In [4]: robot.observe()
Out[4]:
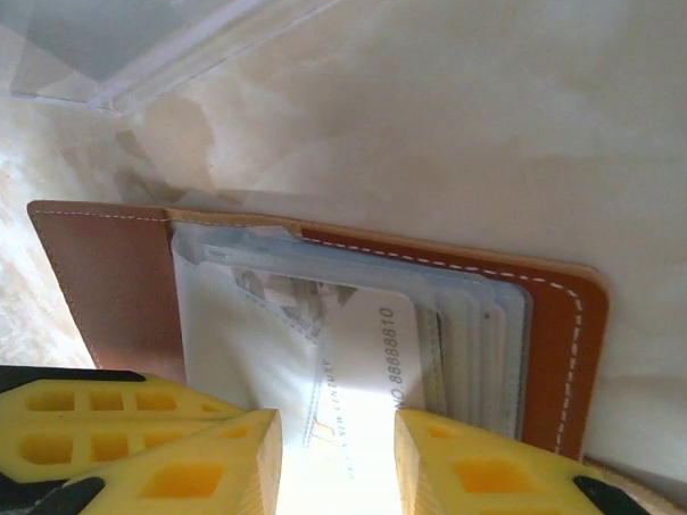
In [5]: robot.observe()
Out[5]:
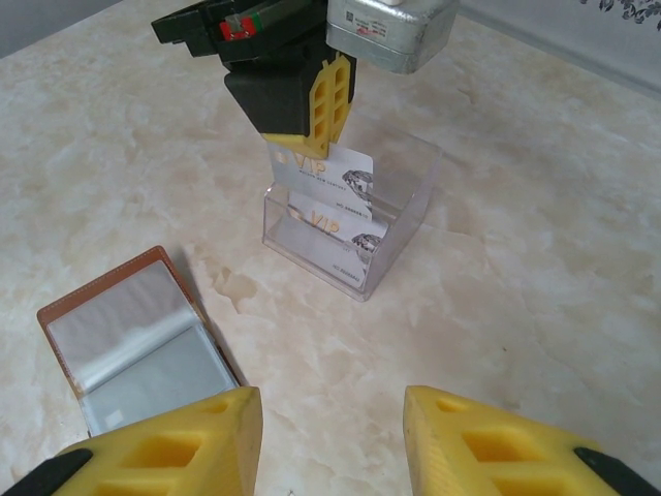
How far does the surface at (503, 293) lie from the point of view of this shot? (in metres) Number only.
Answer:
0.309
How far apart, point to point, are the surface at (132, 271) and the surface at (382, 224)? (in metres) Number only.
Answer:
0.201
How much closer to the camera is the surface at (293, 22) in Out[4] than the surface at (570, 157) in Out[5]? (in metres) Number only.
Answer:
0.294
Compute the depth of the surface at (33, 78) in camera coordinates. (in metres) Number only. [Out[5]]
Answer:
0.515
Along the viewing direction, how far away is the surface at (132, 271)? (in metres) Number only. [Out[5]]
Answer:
0.323
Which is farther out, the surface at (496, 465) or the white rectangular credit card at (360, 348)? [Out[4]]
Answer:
white rectangular credit card at (360, 348)
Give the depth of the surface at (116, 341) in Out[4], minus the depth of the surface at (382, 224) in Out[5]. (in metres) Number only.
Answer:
-0.145
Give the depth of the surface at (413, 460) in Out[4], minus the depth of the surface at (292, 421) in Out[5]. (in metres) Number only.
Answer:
-0.201
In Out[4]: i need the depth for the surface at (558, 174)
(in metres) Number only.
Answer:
0.065
